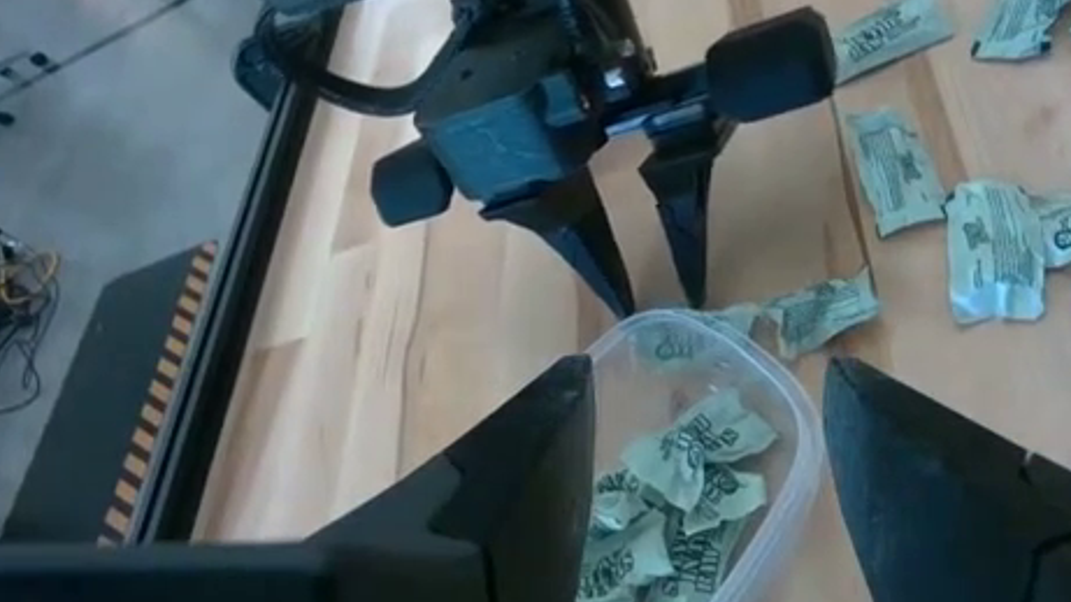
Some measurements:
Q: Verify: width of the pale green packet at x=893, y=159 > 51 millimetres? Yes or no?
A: No
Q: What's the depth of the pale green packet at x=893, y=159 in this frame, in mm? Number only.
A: 305
